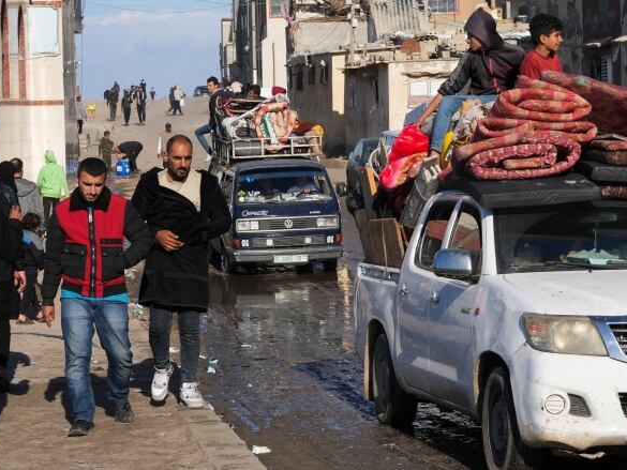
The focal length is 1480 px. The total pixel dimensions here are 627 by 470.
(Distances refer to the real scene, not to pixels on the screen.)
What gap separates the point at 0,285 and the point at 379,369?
9.67 feet

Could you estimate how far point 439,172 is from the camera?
10.4 meters

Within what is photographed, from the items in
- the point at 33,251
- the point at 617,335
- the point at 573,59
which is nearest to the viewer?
the point at 617,335

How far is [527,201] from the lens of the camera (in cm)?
879

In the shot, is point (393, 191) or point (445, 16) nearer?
point (393, 191)

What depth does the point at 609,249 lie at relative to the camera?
8.93 meters

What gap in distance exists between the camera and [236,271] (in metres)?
24.6

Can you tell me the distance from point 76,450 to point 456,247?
9.22 feet

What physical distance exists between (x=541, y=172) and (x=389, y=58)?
43.8 meters

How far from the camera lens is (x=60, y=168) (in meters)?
28.2

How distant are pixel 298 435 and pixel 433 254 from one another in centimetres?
169

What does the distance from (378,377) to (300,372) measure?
9.24 feet

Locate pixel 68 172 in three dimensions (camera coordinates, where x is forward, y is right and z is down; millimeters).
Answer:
(44201, -7335, -1858)

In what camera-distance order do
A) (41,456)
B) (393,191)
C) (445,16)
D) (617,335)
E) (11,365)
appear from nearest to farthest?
(617,335) → (41,456) → (393,191) → (11,365) → (445,16)

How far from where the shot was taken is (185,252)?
10963 mm

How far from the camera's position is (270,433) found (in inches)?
416

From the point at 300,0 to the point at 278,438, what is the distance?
69.8 m

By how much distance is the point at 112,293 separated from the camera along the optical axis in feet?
33.3

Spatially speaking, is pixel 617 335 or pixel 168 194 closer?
pixel 617 335

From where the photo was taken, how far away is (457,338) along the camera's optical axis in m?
8.94

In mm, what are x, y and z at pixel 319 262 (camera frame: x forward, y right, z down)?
(25844, 112, 487)

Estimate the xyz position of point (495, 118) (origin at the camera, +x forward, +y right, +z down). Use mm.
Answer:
(9490, 1170, -750)

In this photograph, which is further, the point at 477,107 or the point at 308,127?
the point at 308,127
